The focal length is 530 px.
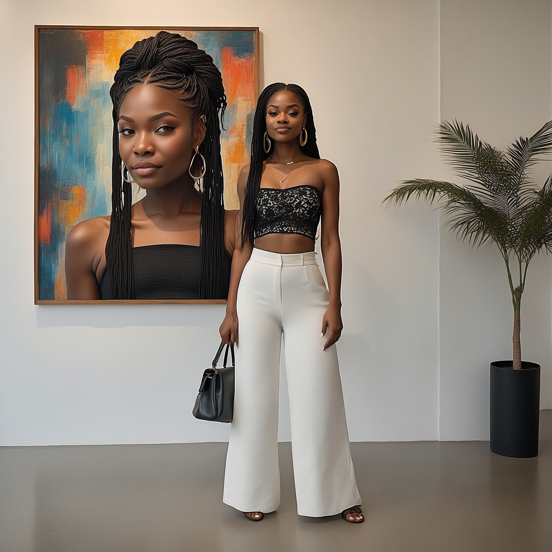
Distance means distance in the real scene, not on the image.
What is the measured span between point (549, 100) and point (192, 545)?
3482 millimetres

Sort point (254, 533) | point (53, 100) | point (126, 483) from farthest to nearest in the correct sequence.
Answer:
point (53, 100) > point (126, 483) > point (254, 533)

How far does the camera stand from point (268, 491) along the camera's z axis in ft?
8.05

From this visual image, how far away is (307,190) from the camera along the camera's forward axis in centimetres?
243

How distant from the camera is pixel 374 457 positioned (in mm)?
3287

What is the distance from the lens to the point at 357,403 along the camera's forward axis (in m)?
3.58

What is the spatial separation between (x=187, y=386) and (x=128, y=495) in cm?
90

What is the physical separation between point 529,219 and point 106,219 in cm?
263

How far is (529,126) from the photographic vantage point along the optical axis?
3588 millimetres

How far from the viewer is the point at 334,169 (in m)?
2.51

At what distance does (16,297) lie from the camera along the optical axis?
3.47 m

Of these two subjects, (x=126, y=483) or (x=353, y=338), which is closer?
(x=126, y=483)

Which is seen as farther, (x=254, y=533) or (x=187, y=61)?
(x=187, y=61)

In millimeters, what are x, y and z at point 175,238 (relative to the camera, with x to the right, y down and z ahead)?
(-650, -244, 3432)

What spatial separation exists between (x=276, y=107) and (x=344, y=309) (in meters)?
1.62

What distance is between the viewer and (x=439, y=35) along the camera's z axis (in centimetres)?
352

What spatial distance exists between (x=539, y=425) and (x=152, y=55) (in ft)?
11.8

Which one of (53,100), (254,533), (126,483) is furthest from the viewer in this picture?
(53,100)

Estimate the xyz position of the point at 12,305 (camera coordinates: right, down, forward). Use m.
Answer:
(-1.73, 0.19, 3.47)

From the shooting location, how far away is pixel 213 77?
3.40 m

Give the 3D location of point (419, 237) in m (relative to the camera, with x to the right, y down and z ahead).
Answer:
(0.98, -0.26, 3.59)

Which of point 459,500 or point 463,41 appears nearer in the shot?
point 459,500

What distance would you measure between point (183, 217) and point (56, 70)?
1.23m
